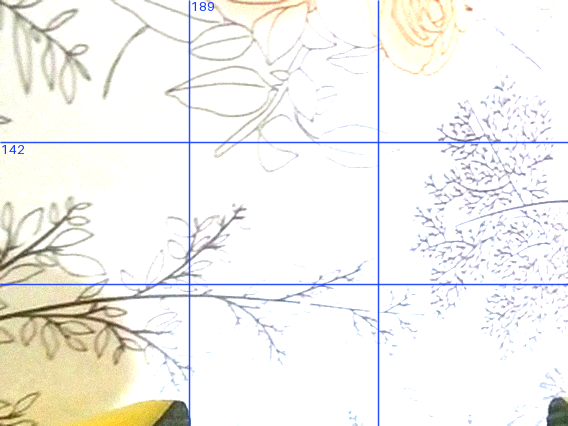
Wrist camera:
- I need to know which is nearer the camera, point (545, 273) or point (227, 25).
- Point (227, 25)
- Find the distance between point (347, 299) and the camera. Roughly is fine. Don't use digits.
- One hundred twenty-eight millimetres
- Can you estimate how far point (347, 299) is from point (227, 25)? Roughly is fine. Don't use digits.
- Fifty-eight millimetres
